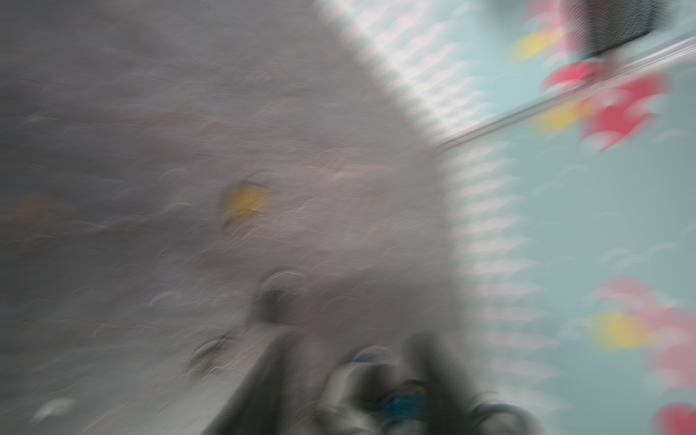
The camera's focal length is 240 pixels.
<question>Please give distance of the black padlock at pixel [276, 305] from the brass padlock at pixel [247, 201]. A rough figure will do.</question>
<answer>Close to 0.10 metres.</answer>
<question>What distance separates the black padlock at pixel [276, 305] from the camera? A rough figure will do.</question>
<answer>0.25 metres or so.</answer>
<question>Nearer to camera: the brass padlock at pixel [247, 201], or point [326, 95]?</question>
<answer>The nearer one is the brass padlock at pixel [247, 201].</answer>
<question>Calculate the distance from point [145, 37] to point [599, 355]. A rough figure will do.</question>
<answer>roughly 0.91 metres</answer>
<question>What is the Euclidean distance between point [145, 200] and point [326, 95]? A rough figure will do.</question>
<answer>It comes to 0.29 metres.</answer>
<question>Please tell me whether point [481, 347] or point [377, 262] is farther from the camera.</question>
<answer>Point [481, 347], it's more distant.</answer>
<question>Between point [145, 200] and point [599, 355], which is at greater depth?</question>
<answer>That would be point [599, 355].</answer>
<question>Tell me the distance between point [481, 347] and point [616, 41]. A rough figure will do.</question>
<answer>It's about 0.69 metres.</answer>
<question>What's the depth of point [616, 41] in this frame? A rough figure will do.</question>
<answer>Its depth is about 0.39 metres.</answer>
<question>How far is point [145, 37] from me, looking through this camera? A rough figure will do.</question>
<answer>Point [145, 37] sits about 0.22 metres away.</answer>
